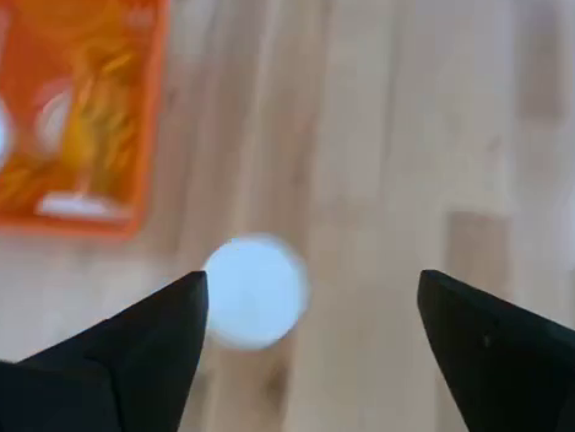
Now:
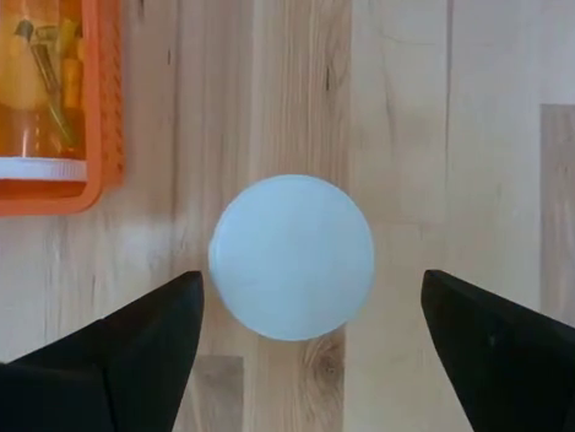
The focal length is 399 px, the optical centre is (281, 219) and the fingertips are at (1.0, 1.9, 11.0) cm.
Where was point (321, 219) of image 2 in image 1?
[273, 271]
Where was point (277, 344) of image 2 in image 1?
[237, 365]
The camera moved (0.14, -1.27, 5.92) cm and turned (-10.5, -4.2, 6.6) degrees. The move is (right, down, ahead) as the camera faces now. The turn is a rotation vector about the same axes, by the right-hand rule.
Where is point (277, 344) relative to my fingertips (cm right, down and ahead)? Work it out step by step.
Same point in image 1: (237, 365)
Lens distortion: small
Corrected for the turn = (237, 365) rotated by (10.5, 4.2, -6.6) degrees = (280, 288)
Shift in y = 288 - 344 = -56 px
Pixels from centre = 288 - 219 = 69 px
Depth = (focal length * move down - pixels from centre * move ahead) / shift = (399 * (-1.27) - 69 * 5.92) / (-56) = (-506.73 - 408.48) / (-56) = -915.21 / (-56) = 16.3 cm
Right of the camera = (x - centre x) * depth / focal length = (277 - 281) * 16.3 / 399 = -0.2 cm
Down from the camera = (y - centre y) * depth / focal length = (344 - 219) * 16.3 / 399 = 5.1 cm
From the fingertips = (right, down, depth) - fingertips = (-0.2, 5.1, 16.3) - (1.0, 1.9, 11.0) = (-1.2, 3.2, 5.3) cm
Would closing now pinch that exact spot? no
